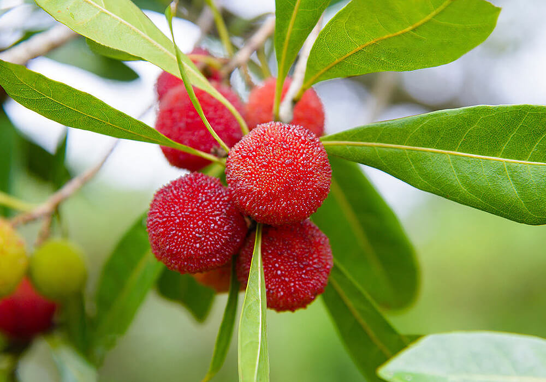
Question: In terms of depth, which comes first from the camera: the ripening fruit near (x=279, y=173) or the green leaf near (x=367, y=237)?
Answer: the ripening fruit

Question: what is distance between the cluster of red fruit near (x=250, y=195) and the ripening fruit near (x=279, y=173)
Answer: 0.7 cm

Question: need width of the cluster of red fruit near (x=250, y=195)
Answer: 3.7 cm

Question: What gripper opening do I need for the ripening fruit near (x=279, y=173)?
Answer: 2.0 cm

